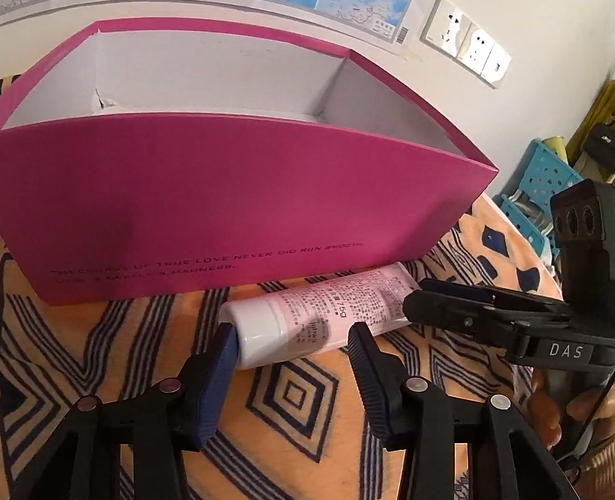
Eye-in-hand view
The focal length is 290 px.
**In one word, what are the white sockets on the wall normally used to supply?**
Electricity

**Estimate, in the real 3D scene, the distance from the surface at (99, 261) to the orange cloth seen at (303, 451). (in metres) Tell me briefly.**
They're about 0.129 meters apart.

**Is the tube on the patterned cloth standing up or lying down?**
lying down

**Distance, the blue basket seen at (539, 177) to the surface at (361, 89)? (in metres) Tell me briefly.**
I'd say 0.718 meters.

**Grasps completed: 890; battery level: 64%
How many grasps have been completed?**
890 grasps

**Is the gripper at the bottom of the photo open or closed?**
The gripper is open.

